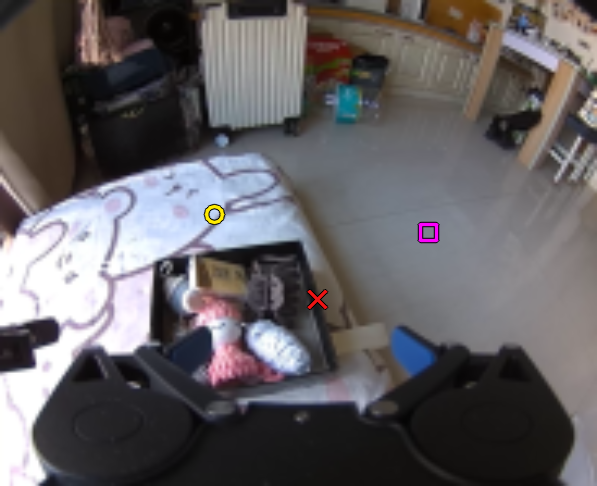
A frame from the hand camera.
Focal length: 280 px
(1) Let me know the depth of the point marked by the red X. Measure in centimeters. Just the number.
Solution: 31.3
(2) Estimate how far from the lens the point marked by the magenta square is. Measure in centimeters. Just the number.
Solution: 74.3
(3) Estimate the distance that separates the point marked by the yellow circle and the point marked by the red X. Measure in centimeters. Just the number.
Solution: 27.4
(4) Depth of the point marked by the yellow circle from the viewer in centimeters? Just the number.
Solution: 48.0
